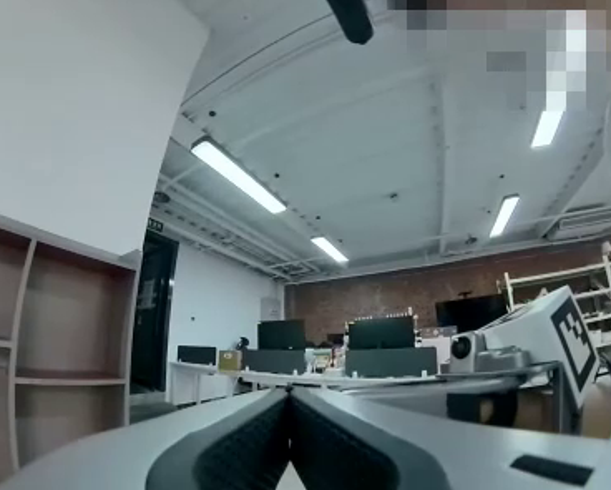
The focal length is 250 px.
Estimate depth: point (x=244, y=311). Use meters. About 4.712m.
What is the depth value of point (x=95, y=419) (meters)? Roughly 0.425m.
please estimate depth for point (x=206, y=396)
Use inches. Depth: 132.0in.
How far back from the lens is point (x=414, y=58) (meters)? 1.597m, roughly.
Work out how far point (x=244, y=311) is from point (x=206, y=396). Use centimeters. Estimated: 177.9cm.
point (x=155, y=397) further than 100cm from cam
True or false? True
